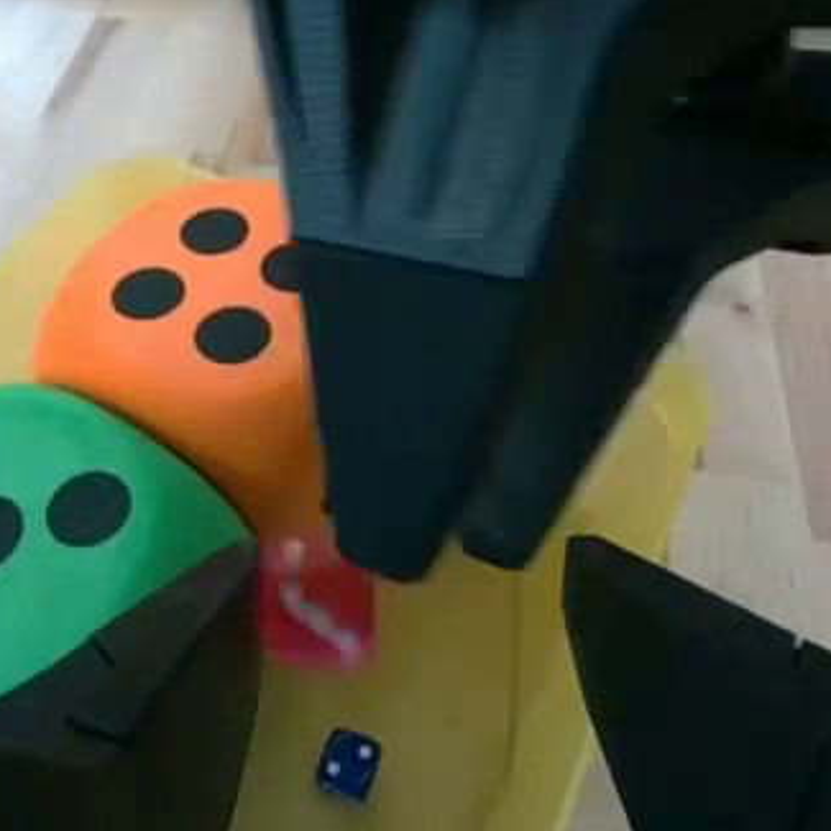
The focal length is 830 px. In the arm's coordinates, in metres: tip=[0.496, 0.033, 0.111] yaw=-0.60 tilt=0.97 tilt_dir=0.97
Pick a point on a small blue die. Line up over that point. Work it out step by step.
Small blue die: pixel (349, 763)
Spot straight below the gripper: (424, 565)
Gap right in the image ≈ -0.010 m
Gap up in the image ≈ 0.003 m
Image right, in the arm's axes = (cos(yaw), sin(yaw)) = (cos(-0.60), sin(-0.60)) = (0.825, -0.565)
Image up, in the arm's axes = (-sin(yaw), cos(yaw)) = (0.565, 0.825)
Move = gap right × image right + gap up × image up = -0.010 × (0.825, -0.565) + 0.003 × (0.565, 0.825) = (-0.007, 0.008) m
Target = tip + move = (0.496, 0.033) + (-0.007, 0.008) = (0.489, 0.041) m
Distance to move = √((-0.007)² + 0.008²) = 0.011 m
Lined up before the move (within 0.02 m)? 0.011 < 0.02, so yes
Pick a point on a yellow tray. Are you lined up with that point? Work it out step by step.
Yellow tray: pixel (469, 704)
Spot straight below the gripper: (424, 565)
Gap right in the image ≈ 0.021 m
Gap up in the image ≈ 0.019 m, after correcting for the viewing angle (in raw pixels, the point is below the landing spot)
Image right, in the arm's axes = (cos(yaw), sin(yaw)) = (cos(-0.60), sin(-0.60)) = (0.825, -0.565)
Image up, in the arm's axes = (-sin(yaw), cos(yaw)) = (0.565, 0.825)
Move = gap right × image right + gap up × image up = 0.021 × (0.825, -0.565) + 0.019 × (0.565, 0.825) = (0.028, 0.004) m
Target = tip + move = (0.496, 0.033) + (0.028, 0.004) = (0.524, 0.037) m
Distance to move = √(0.028² + 0.004²) = 0.028 m
Lined up (within 0.02 m)? 0.028 ≥ 0.02, so no
